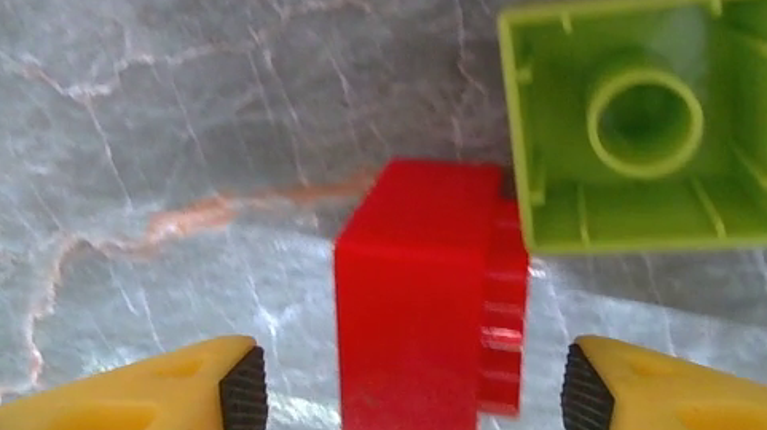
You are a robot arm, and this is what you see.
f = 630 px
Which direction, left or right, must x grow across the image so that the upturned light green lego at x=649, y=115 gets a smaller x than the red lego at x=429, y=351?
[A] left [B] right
[A] left
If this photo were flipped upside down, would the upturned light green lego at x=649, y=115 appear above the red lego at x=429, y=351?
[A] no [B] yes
[A] no
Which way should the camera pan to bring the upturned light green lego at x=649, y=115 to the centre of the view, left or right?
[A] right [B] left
[A] right
